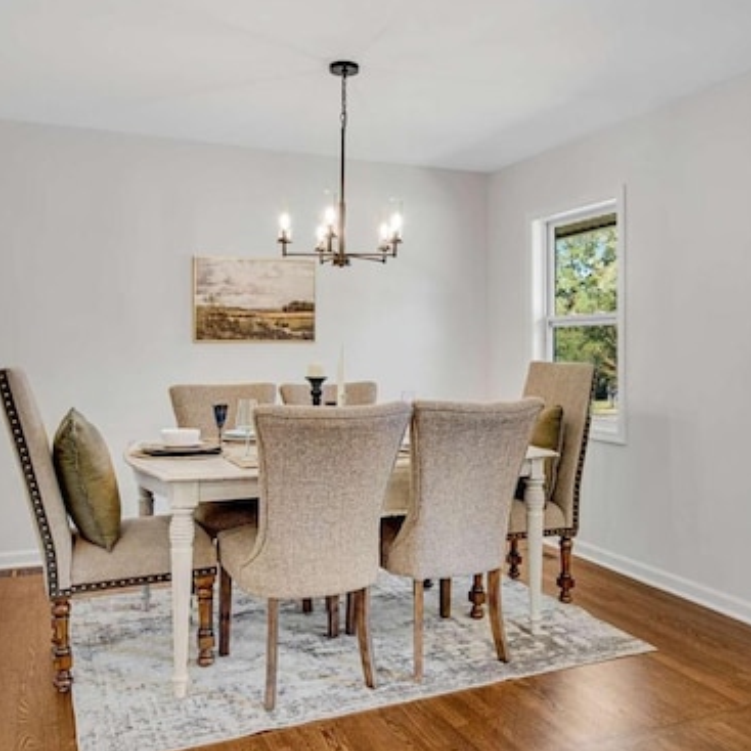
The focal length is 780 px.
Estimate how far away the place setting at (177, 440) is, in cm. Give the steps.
Endpoints: (133, 447), (222, 447)
Physical size ≈ 36.7 cm
Size in the image = 222 − 133 = 89 px
Distance from the camera = focal length × physical size / size in the image = 780 × 36.7 / 89 = 321.6 cm
